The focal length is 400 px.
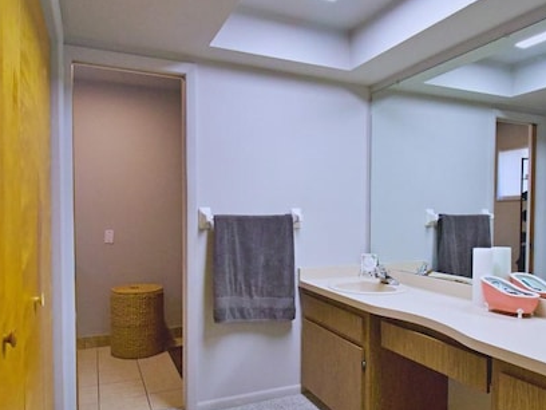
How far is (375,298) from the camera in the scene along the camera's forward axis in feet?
7.00

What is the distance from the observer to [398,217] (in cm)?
283

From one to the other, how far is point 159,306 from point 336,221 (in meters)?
1.81

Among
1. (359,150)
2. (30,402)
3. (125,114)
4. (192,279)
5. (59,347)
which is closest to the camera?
(30,402)

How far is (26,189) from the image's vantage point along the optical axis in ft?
4.15

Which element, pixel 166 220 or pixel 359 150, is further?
pixel 166 220

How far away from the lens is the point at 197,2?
5.94 ft

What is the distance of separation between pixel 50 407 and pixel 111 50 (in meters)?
1.87

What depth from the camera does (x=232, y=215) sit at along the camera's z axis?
98.5 inches

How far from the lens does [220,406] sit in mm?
2464

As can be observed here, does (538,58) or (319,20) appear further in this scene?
(319,20)

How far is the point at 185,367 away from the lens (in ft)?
7.98

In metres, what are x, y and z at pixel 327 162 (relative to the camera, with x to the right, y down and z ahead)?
(0.38, -0.29, 2.81)

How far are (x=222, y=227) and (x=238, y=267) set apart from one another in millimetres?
274

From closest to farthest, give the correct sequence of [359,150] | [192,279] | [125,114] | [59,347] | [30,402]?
[30,402], [59,347], [192,279], [359,150], [125,114]

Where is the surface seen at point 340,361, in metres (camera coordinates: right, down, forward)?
(0.39, 0.91, 2.26)

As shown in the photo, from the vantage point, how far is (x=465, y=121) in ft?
8.61

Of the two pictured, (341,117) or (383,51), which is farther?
(341,117)

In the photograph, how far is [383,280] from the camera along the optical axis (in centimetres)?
260

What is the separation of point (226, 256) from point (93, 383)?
149 cm

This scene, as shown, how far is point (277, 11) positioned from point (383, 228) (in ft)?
5.20

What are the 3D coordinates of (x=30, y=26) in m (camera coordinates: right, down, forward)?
(-0.81, -0.59, 1.36)

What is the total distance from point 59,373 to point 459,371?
6.34ft
